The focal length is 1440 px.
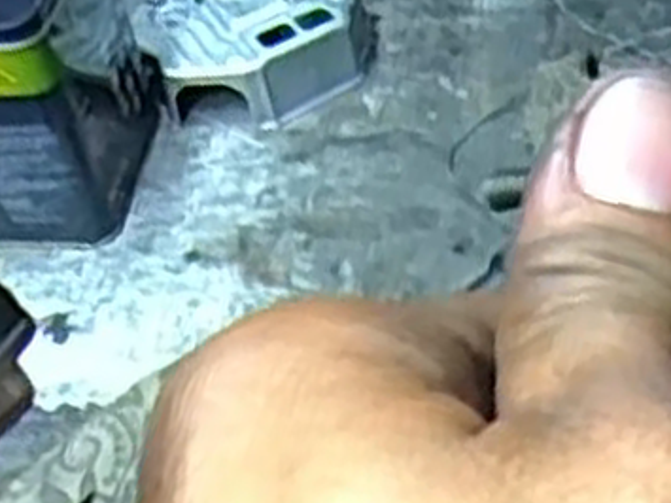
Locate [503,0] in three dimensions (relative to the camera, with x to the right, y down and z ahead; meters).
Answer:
(0.086, -0.128, 0.727)

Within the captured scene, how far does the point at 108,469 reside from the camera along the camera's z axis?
506 mm

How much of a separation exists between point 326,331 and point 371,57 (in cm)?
57.7

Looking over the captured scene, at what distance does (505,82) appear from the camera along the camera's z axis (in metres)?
0.685

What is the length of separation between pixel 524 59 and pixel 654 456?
0.589 metres

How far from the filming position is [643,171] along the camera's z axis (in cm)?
15.8

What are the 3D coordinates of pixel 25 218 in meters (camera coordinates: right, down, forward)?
(-0.133, -0.015, 0.645)

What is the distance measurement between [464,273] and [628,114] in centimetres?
45.0

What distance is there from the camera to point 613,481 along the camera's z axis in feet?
0.382

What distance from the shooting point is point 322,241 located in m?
0.635

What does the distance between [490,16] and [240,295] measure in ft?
0.685

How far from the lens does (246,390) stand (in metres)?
0.138

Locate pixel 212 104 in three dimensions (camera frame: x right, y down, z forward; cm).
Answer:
(-5.8, -7.0, 69.7)

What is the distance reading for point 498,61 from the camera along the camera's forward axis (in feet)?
2.285

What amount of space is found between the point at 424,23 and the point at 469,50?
0.110 feet

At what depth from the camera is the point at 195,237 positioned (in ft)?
2.127

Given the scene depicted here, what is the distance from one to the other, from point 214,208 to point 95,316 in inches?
2.91

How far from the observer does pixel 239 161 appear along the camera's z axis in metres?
0.675
